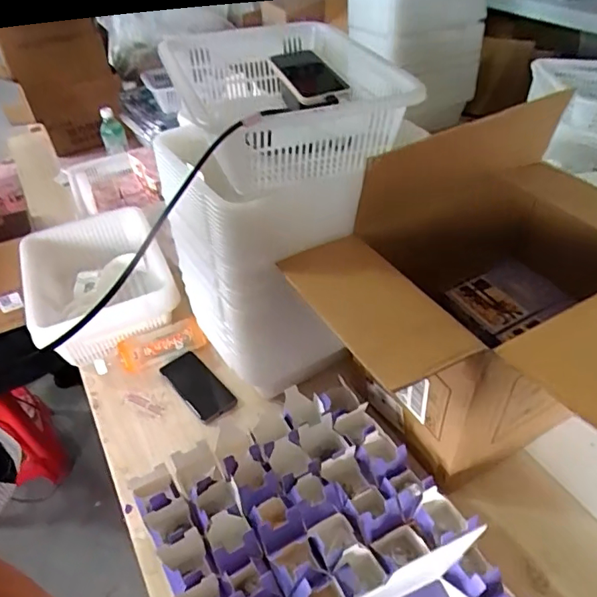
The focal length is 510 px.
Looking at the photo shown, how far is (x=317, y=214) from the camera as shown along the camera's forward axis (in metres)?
0.659

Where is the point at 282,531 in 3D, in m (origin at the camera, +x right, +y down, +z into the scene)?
(-0.021, 0.311, 0.683)

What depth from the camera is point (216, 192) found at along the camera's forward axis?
65.0 centimetres

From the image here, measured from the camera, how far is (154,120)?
1495 mm

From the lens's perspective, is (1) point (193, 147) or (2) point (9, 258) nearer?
(1) point (193, 147)

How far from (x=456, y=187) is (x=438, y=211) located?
4.5 centimetres

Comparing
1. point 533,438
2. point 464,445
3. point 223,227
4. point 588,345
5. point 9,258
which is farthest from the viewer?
point 9,258

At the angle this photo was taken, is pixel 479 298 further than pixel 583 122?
No

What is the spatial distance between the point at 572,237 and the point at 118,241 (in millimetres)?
920

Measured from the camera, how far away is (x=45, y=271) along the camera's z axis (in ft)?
3.569

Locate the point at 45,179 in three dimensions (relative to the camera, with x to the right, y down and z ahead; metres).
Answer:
(-0.795, -0.375, 1.604)

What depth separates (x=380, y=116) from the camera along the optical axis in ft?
1.859

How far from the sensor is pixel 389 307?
1.973 ft

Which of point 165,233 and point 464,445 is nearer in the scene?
point 464,445

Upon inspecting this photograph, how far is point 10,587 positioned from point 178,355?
647 mm

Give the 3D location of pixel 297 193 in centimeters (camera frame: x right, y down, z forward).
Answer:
(-0.1, -12.9, 62.8)

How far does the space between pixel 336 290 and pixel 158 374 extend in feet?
1.650

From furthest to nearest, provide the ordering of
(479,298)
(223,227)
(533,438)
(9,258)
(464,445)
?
(9,258), (479,298), (533,438), (464,445), (223,227)

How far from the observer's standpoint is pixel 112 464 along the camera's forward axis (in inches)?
33.71

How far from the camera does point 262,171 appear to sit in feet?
1.991

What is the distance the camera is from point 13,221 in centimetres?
124.2

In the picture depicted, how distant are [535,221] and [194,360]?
0.651 metres

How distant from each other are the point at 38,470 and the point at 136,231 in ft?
2.974
